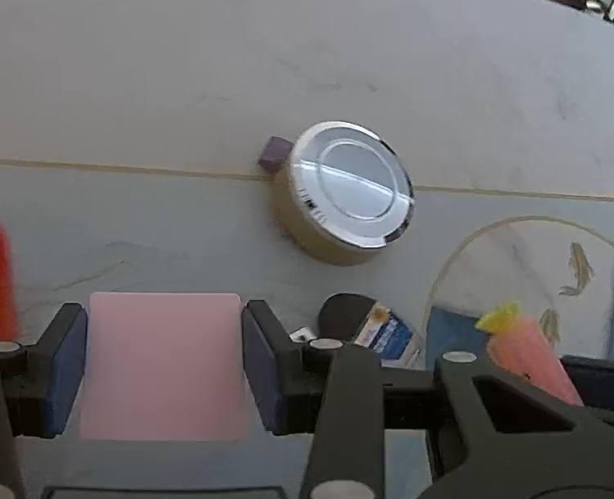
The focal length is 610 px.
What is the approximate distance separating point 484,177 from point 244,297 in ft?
0.664

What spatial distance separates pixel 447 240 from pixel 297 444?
16.0 centimetres

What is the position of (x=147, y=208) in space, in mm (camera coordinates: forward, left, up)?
(311, 83, 21)

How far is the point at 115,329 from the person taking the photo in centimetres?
14.2

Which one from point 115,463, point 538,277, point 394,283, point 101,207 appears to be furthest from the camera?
point 538,277

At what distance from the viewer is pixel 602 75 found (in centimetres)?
56.9

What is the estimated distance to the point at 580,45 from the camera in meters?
0.590

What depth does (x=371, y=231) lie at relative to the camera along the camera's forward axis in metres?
0.317

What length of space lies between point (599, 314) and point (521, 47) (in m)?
0.284

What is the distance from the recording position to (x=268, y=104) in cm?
38.5

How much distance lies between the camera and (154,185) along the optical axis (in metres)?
0.321

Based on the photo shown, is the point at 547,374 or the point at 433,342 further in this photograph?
the point at 433,342

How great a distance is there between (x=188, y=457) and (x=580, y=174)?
1.194ft

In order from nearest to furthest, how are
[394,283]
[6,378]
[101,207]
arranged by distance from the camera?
[6,378] → [101,207] → [394,283]

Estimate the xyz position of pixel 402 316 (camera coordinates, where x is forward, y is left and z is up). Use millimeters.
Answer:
(324, -52, -36)

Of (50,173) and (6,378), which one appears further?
(50,173)

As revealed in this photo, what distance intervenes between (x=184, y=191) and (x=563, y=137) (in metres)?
0.325

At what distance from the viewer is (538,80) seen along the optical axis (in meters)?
0.515

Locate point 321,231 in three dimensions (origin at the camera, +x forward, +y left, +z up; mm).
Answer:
(308, -7, 9)

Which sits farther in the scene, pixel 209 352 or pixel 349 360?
pixel 209 352

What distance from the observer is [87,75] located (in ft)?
1.154

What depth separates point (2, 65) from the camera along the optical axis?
0.335 meters

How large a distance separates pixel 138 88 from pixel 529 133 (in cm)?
30.1
